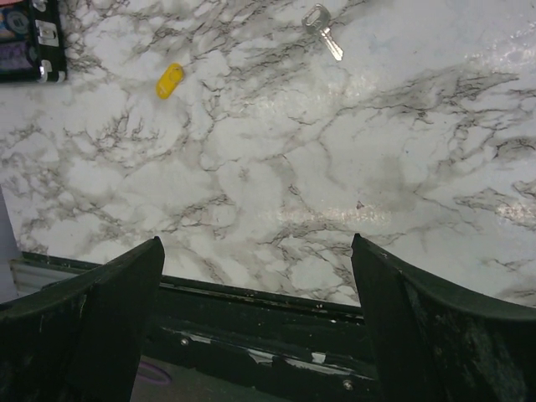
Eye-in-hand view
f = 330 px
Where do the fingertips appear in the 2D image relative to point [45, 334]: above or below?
Above.
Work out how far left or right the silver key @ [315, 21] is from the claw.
Right 0.049m.
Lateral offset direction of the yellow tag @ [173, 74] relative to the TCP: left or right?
Left.
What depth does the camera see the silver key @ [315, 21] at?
0.295m.
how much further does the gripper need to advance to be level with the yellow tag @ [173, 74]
0.275m.
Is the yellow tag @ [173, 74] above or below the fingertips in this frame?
Above.
